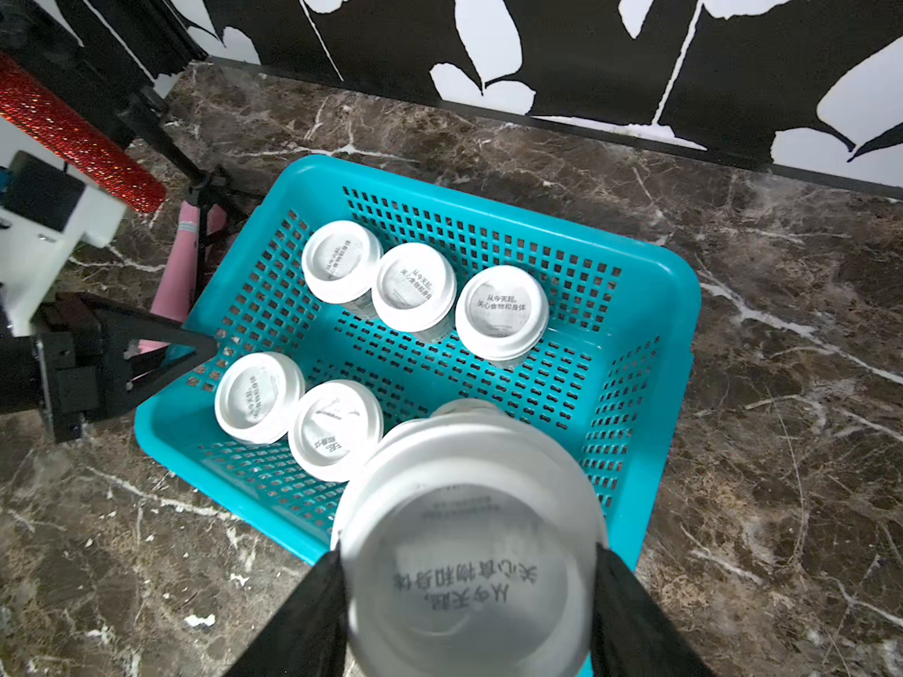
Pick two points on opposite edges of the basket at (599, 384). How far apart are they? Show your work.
Real span: about 35.3 cm
Opposite edges: (185, 323), (667, 454)
Span in pixels = sqrt((667 - 185)^2 + (454 - 323)^2) = 499 px
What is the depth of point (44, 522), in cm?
39.0
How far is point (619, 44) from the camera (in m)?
0.359
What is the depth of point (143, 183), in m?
0.392
